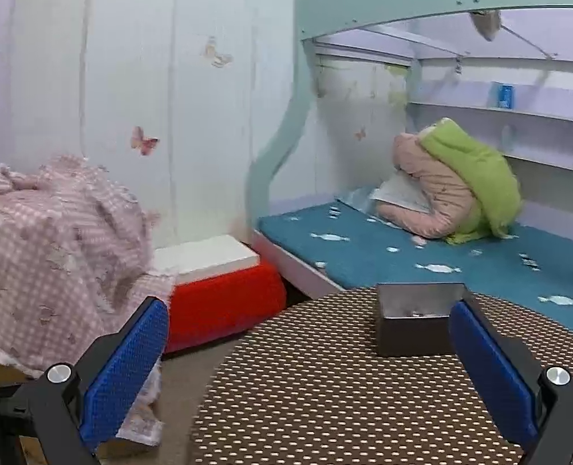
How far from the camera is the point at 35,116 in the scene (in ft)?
3.601

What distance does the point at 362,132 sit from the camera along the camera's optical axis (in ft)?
6.520

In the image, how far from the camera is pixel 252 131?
1.644 meters

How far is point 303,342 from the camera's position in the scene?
49.1 centimetres

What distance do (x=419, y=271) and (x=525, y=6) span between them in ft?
3.256

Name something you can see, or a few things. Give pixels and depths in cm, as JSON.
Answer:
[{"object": "red-and-white box", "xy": [217, 286], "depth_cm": 138.8}]

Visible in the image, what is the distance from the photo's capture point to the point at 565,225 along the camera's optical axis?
1.404 m

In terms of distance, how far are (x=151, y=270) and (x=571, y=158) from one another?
1.998 meters

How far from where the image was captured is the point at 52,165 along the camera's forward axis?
1.056 metres

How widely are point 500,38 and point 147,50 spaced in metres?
1.825

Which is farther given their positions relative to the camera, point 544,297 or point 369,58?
point 369,58

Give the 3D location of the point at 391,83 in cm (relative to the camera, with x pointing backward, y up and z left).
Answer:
(-198.9, 93.1, -65.6)

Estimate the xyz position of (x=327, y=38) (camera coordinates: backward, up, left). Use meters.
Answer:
(-1.626, 1.009, -0.203)

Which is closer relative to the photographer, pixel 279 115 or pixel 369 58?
pixel 279 115

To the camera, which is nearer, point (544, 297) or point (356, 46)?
point (544, 297)

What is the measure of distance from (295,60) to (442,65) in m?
0.979

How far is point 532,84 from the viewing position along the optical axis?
1.411 m

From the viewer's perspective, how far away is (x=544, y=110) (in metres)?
1.368
